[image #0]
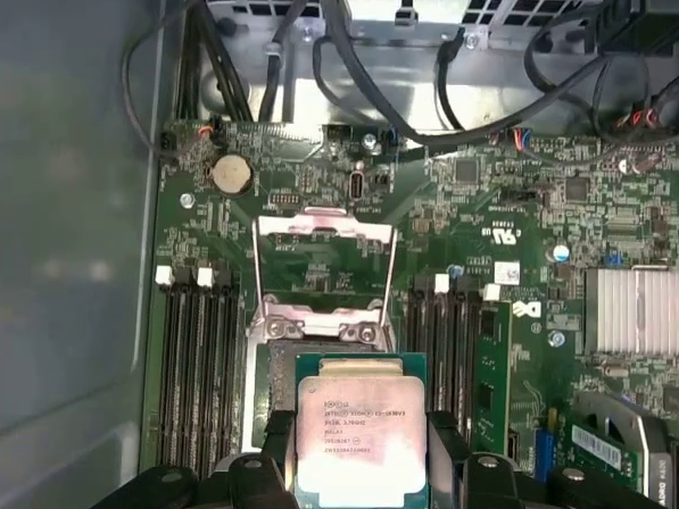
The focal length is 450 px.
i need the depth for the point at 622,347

21.9 centimetres

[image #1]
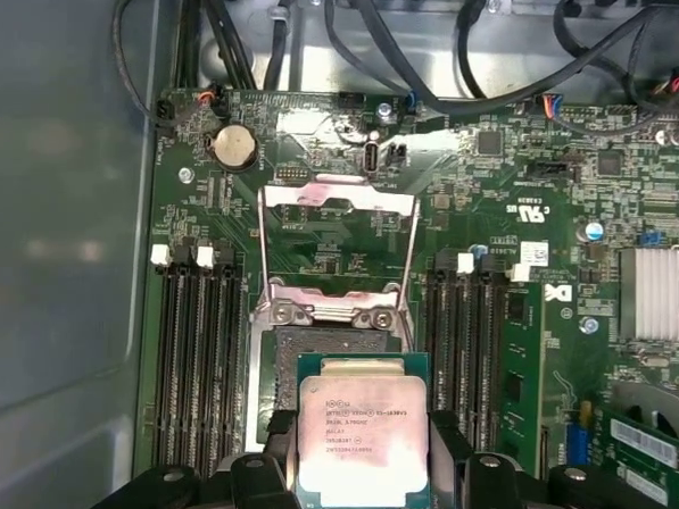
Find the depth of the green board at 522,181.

21.6 centimetres

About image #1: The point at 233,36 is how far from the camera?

23.1 centimetres

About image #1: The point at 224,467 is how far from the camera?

11.6 centimetres

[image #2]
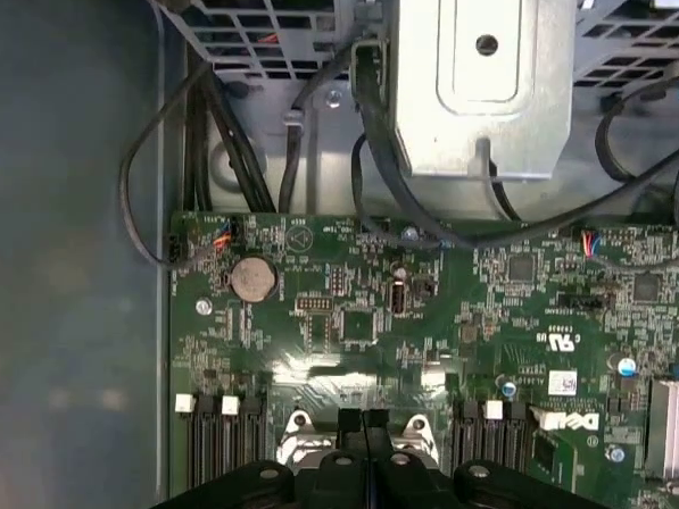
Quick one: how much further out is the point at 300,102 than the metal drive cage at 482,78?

9.1 centimetres

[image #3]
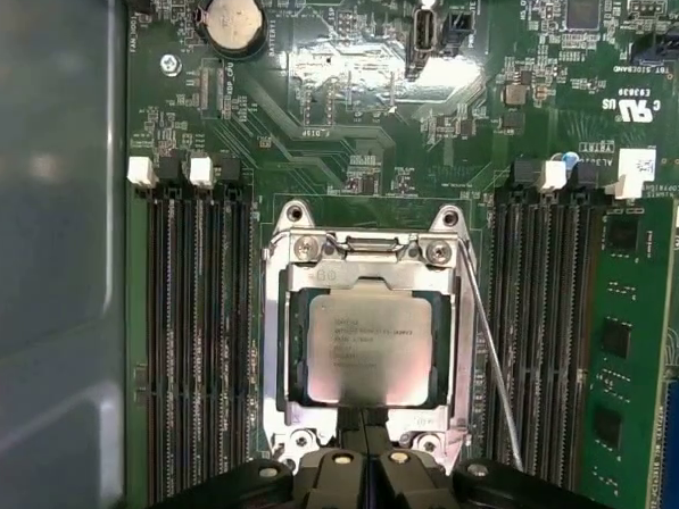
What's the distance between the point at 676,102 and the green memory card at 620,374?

9.8 centimetres

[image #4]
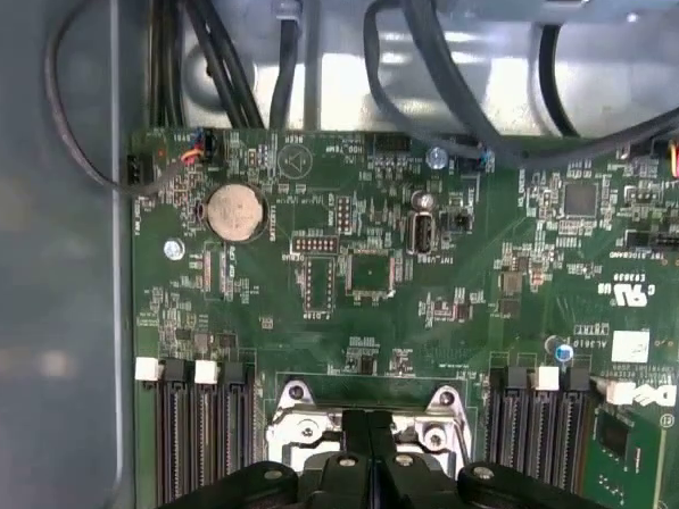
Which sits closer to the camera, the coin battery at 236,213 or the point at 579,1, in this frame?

the point at 579,1

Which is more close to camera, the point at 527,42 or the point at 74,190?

the point at 74,190

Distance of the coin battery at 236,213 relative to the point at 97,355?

6.7 centimetres

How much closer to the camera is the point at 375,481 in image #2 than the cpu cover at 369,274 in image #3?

4.4 centimetres

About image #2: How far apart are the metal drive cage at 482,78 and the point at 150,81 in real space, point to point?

13.8 centimetres

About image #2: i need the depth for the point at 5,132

10.9 centimetres

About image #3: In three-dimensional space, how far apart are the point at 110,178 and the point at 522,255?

14.8 centimetres

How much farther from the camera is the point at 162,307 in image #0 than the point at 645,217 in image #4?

7.1 centimetres

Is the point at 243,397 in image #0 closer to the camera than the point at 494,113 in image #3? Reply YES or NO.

NO

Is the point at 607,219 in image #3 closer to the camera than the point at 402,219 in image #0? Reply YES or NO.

YES

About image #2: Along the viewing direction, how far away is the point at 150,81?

18.8 centimetres

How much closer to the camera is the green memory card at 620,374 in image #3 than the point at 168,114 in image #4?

3.1 centimetres

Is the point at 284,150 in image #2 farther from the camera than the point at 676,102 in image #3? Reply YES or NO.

YES

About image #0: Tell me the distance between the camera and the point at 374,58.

25.5 centimetres

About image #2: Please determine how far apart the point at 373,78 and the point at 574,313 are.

14.5 centimetres

